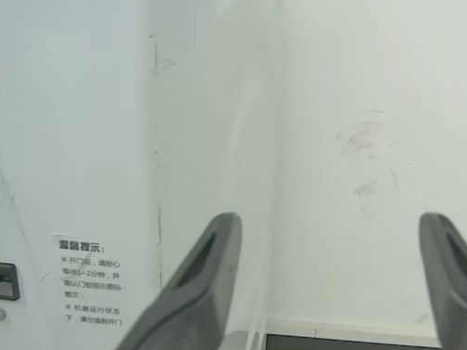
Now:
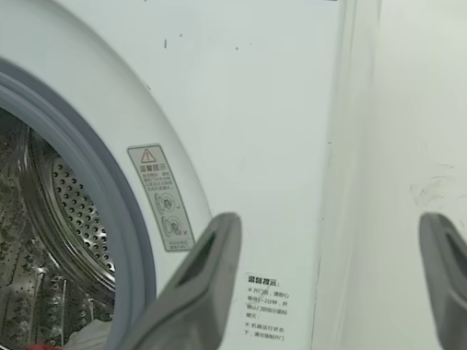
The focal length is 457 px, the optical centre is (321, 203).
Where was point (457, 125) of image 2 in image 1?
[384, 65]
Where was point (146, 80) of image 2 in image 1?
out of view
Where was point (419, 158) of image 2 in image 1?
[345, 103]
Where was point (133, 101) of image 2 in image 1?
out of view
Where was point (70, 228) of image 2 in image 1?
out of view
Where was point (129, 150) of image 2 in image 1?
out of view
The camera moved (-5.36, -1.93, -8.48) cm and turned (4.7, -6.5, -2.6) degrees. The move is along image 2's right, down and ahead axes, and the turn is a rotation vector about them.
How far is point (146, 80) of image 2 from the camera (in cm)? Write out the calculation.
Match in image 1: out of view, so can't triangulate
Depth by eye: about 30.0 cm
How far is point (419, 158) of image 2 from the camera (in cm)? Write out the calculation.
Match in image 1: (345, 103)
Lens distortion: small
Without the rotation = (345, 103) rotated by (-4.7, 6.5, 2.6) degrees = (400, 143)
Shift in x = 400 - 419 = -19 px
Pixels from centre = 400 - 321 = 79 px
Depth = (focal length * move right - pixels from centre * move ahead) / shift = (457 * (-5.36) - 79 * (-8.48)) / (-19) = (-2449.52 - (-669.92)) / (-19) = -1779.6 / (-19) = 93.7 cm
